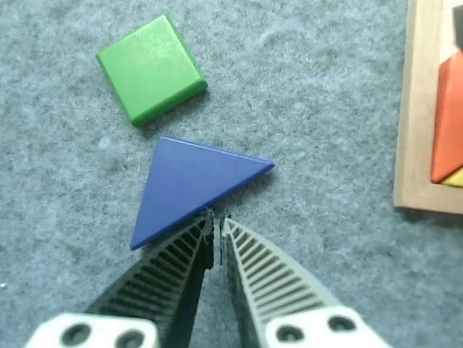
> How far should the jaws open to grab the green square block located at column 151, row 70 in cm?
3.4
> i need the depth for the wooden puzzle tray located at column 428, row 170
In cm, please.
12.0
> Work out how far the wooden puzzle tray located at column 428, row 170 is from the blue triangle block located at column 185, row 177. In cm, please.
9.1
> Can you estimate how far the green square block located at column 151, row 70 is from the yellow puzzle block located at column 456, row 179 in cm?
12.3
